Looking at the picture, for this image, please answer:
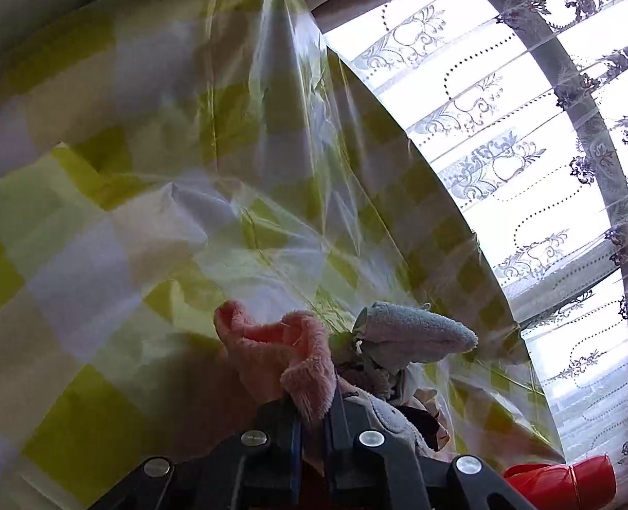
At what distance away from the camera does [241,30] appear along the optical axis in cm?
17.2

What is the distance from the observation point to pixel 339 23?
0.349 m

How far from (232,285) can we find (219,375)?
72 mm

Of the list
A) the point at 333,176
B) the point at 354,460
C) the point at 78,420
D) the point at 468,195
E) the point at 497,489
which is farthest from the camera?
the point at 468,195

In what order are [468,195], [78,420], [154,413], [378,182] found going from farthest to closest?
[468,195]
[378,182]
[154,413]
[78,420]

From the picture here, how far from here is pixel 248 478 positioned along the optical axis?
6.1 cm

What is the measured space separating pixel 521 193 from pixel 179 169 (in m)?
0.611

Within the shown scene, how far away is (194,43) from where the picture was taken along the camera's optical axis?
154 millimetres

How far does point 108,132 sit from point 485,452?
0.685m

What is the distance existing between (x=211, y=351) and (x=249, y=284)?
74 mm

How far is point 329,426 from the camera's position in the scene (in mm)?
81

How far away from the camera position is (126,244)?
14.6cm

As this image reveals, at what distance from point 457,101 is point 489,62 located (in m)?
0.104

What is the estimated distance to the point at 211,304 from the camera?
19.9cm

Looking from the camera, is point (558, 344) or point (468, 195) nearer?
point (468, 195)

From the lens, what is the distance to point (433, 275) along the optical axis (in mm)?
530

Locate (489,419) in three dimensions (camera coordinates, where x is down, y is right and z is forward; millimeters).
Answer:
(299, 335, 471)

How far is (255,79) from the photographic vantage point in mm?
213

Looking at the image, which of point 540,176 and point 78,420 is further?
point 540,176

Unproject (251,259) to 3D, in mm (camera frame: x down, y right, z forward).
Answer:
(4, -51, 258)

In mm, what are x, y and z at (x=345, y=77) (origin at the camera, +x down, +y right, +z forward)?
(-280, 50, 440)

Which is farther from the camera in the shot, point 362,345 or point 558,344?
point 558,344

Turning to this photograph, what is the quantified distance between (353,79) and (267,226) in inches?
12.52
